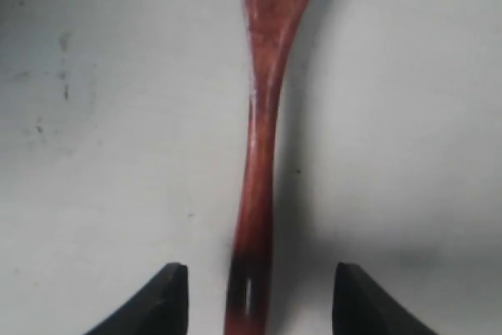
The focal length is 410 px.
Is the reddish-brown wooden spoon at x=273, y=20 positioned less than 5.5 centimetres from the arm's fingertips? no
